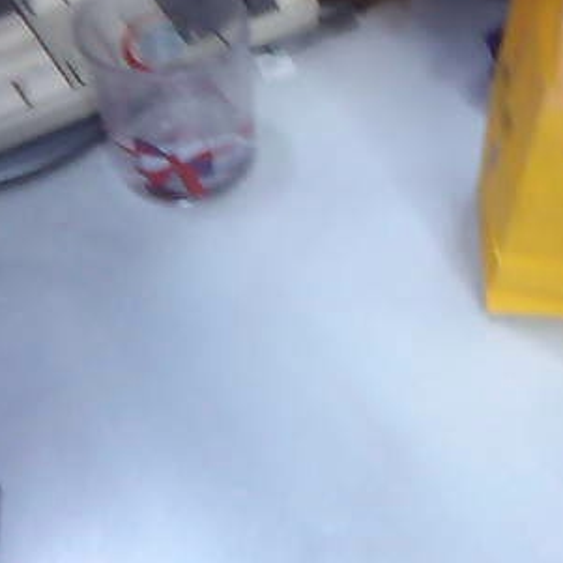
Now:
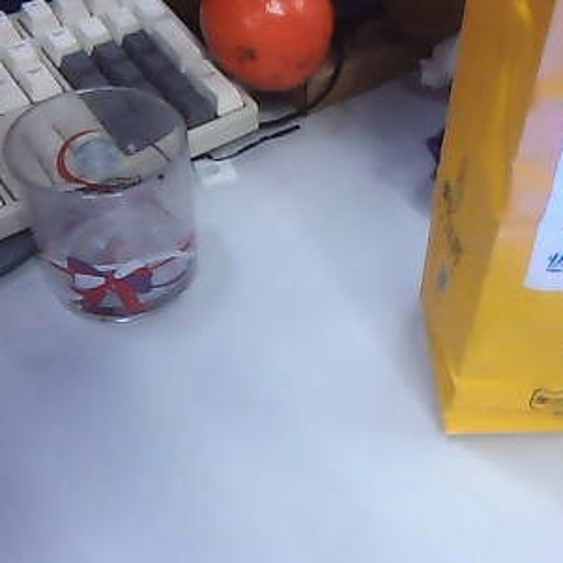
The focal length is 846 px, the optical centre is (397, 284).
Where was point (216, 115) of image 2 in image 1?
[276, 6]
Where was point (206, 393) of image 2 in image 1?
[262, 274]
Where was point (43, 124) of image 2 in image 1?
[109, 10]
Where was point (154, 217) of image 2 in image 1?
[215, 104]
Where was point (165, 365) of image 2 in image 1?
[223, 247]
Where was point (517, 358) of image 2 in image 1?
[562, 242]
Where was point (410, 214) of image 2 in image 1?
[467, 110]
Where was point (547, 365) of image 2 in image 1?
out of view
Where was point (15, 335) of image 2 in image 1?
[84, 214]
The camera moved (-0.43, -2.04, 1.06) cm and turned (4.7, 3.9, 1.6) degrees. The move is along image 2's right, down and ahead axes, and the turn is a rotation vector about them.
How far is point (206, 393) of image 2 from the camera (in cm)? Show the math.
Same point in image 1: (262, 274)
Lens distortion: small
Corrected for the turn = (262, 274) rotated by (-4.7, -3.9, -1.6) degrees = (202, 348)
Shift in y = 348 - 393 = -45 px
Pixels from centre = 348 - 284 = 64 px
Depth = (focal length * move down - pixels from centre * move ahead) / shift = (846 * (-2.04) - 64 * 1.06) / (-45) = (-1725.84 - 67.84) / (-45) = -1793.68 / (-45) = 39.9 cm
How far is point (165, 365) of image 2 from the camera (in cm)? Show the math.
Same point in image 1: (223, 247)
Lens distortion: small
Corrected for the turn = (223, 247) rotated by (-4.7, -3.9, -1.6) degrees = (162, 322)
Shift in y = 322 - 365 = -43 px
Pixels from centre = 322 - 284 = 38 px
Depth = (focal length * move down - pixels from centre * move ahead) / shift = (846 * (-2.04) - 38 * 1.06) / (-43) = (-1725.84 - 40.28) / (-43) = -1766.12 / (-43) = 41.1 cm
